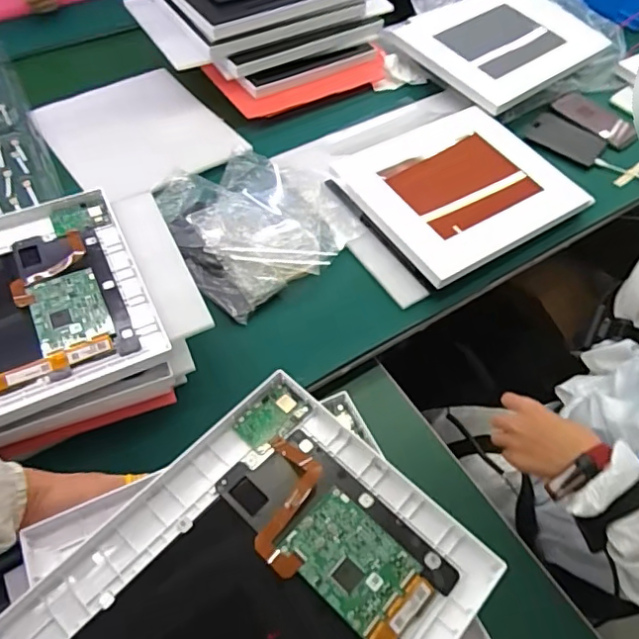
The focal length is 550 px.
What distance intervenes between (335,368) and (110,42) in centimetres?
94.3

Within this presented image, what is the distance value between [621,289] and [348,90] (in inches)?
22.98

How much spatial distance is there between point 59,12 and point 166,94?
485 millimetres

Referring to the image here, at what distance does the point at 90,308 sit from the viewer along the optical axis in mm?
594

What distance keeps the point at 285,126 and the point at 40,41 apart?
2.073ft

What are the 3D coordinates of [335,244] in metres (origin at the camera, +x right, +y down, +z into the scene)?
(0.023, -0.106, 0.785)

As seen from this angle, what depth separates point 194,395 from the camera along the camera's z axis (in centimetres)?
65.5

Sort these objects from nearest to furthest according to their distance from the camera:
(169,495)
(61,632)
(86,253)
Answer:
1. (61,632)
2. (169,495)
3. (86,253)

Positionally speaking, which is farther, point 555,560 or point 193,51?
point 193,51

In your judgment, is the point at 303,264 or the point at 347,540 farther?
the point at 303,264

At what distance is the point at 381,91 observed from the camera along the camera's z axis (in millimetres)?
1031

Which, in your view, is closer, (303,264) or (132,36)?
(303,264)

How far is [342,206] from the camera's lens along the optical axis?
0.81 metres

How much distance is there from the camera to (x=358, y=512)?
45.9cm

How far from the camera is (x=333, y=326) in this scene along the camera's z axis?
70.1 centimetres

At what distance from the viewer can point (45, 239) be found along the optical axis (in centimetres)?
67.6

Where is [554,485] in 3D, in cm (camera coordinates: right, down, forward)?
(23.7, 16.7, 55.6)

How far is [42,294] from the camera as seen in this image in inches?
23.77

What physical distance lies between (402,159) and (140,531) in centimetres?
63.7

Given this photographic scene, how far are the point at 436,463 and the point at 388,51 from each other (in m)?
0.78

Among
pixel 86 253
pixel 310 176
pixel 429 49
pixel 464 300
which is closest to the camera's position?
pixel 86 253

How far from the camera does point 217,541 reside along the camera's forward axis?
2.828 feet

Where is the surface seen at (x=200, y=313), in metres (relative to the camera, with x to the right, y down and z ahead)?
(-0.134, -0.007, 0.619)
